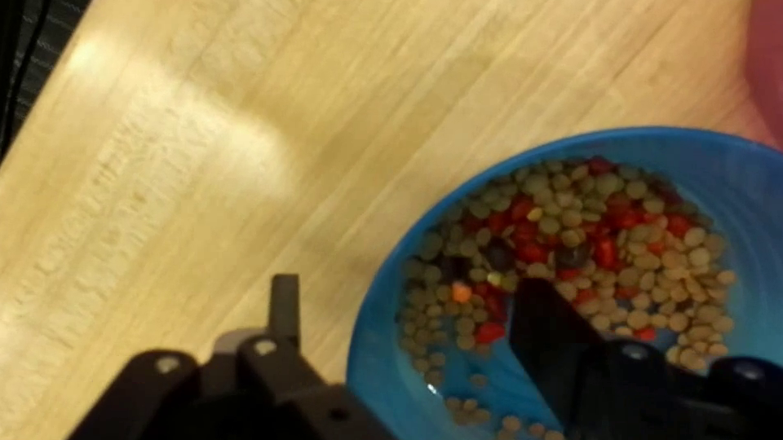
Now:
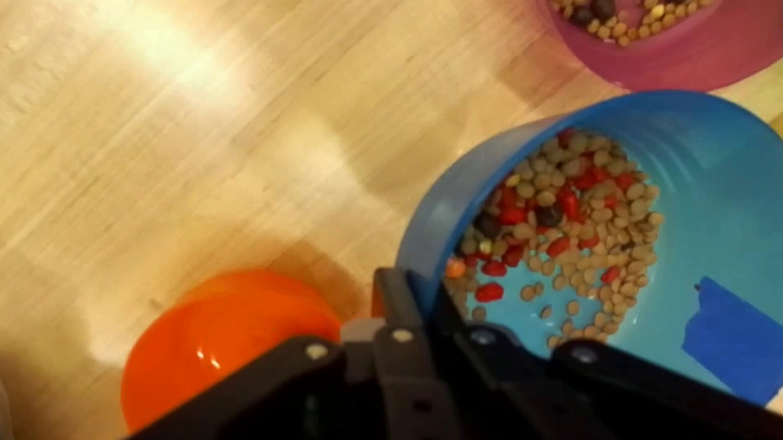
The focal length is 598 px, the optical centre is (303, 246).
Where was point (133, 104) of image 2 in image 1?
[210, 311]
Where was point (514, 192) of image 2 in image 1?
moved
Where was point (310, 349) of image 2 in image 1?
on the gripper
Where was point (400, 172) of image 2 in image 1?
hidden
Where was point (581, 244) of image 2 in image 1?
moved
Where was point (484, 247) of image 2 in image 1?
moved
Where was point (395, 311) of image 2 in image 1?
on the gripper
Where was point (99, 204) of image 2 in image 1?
out of view
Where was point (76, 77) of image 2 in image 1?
[130, 288]
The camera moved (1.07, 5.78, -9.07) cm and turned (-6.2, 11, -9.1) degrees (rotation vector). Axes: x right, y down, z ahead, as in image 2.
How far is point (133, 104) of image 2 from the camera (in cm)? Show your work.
Same point in image 1: (210, 311)
Lens distortion: small
Corrected for the turn = (210, 311) rotated by (6.2, -11, 9.1) degrees = (84, 222)
Shift in y = 222 − 104 = 118 px
Pixels from centre = 222 − 246 = -24 px
Depth = (focal length × move down − pixels from centre × move ahead) ÷ shift = (598 × 5.78 − (-24) × (-9.07)) ÷ 118 = (3456.44 − 217.68) ÷ 118 = 3238.76 ÷ 118 = 27.4 cm
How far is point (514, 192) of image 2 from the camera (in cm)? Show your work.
Same point in image 1: it moved, so can't triangulate
Estimated depth ≈ 19.2 cm
